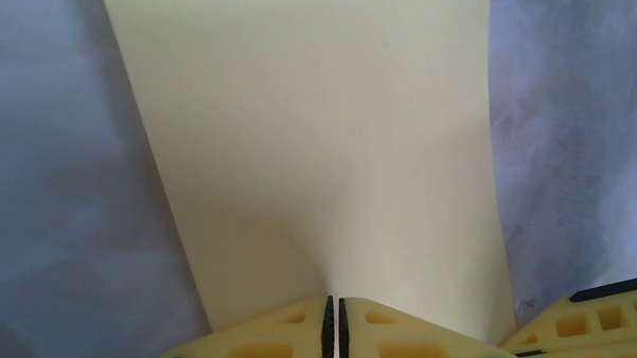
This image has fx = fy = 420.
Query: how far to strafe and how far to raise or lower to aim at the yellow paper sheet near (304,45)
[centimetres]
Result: 0.7 cm left; 5.6 cm up
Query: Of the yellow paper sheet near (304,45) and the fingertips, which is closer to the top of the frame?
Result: the yellow paper sheet near (304,45)
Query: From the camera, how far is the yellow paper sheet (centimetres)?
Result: 8.9 cm
